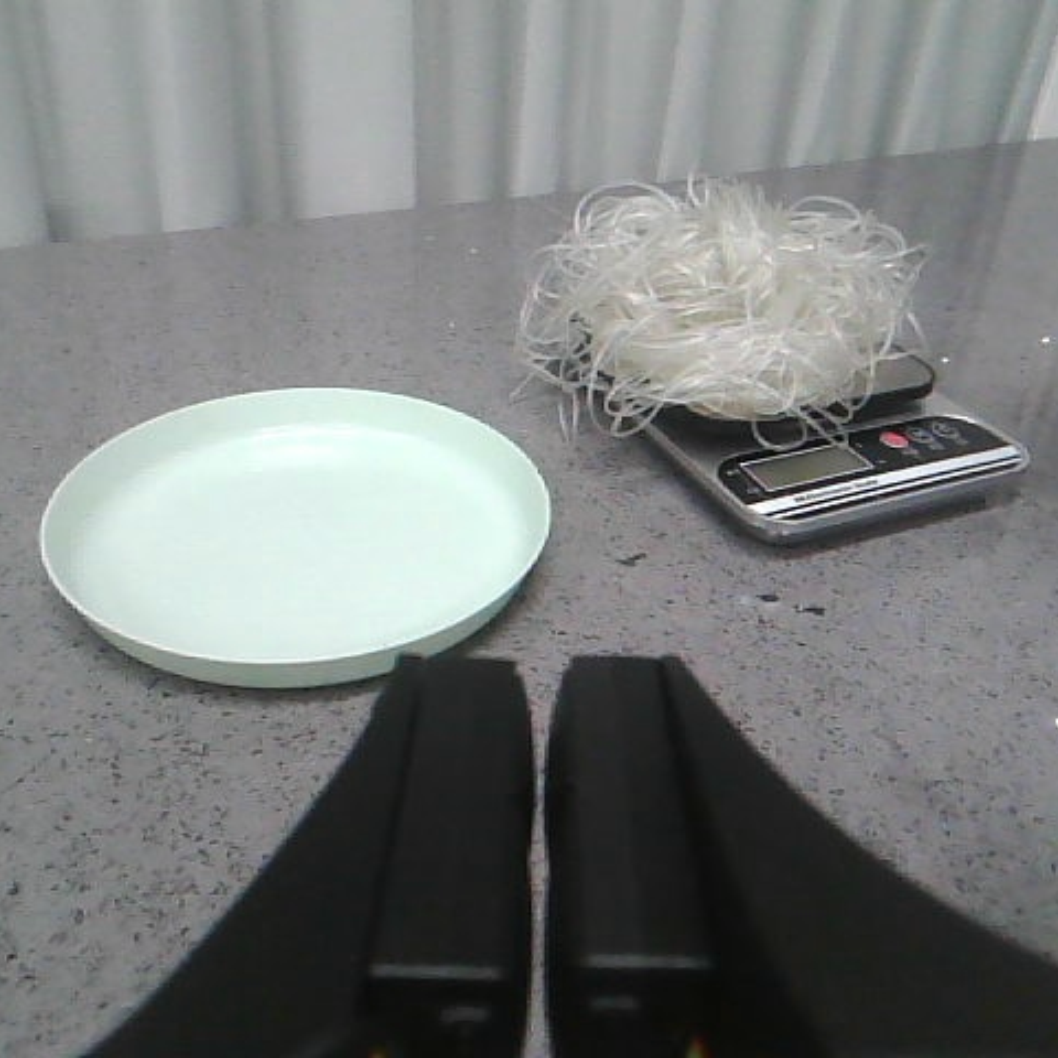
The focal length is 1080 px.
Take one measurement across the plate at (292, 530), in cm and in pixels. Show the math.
True span ~ 17.8 cm
Edge pixels: (38, 538), (547, 538)
Span in the image = 547 - 38 = 509 px
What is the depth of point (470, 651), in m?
0.367
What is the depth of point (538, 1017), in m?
0.244
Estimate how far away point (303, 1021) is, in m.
0.064
